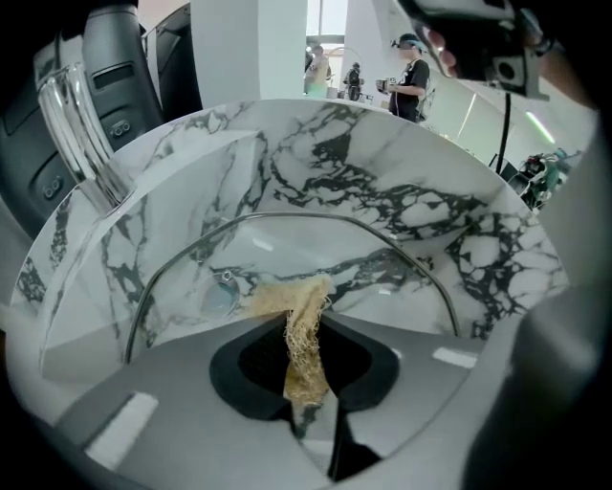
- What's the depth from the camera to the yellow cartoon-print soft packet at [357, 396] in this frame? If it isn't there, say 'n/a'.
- n/a
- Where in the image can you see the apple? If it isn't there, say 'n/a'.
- n/a
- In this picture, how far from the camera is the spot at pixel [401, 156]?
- roughly 12.9 cm
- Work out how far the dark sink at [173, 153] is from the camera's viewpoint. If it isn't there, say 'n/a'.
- n/a
